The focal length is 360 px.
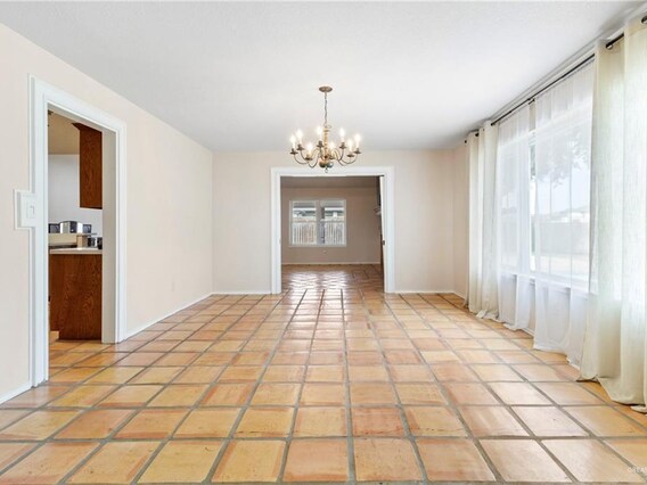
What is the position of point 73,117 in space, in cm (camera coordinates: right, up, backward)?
(-211, 105, -306)

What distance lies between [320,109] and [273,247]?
283cm

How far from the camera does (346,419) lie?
201 cm

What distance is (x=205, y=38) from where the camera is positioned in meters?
2.47

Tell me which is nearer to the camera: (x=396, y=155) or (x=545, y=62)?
(x=545, y=62)

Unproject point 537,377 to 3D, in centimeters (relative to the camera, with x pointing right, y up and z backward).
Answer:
(154, -97, -257)

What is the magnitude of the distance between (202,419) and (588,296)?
2716mm

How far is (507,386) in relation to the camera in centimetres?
241

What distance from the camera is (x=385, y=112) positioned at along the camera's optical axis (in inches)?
159

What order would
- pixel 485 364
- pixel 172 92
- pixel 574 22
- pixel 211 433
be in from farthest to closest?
1. pixel 172 92
2. pixel 485 364
3. pixel 574 22
4. pixel 211 433

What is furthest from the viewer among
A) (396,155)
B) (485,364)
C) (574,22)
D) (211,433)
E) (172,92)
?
(396,155)

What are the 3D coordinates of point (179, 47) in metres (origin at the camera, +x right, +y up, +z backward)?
(-1.03, 1.40, -2.60)

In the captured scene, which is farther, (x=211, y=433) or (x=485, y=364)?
(x=485, y=364)

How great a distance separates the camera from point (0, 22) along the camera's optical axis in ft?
7.58

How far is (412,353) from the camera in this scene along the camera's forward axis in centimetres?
308

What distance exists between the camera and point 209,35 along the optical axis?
2.44m

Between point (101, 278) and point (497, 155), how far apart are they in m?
4.47

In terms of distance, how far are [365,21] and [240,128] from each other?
277 centimetres

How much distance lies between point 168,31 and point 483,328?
387 centimetres

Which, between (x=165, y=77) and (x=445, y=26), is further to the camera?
(x=165, y=77)

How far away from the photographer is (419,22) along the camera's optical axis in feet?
7.45

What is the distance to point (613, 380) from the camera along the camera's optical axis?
2350 mm

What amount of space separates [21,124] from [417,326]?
3.84 m
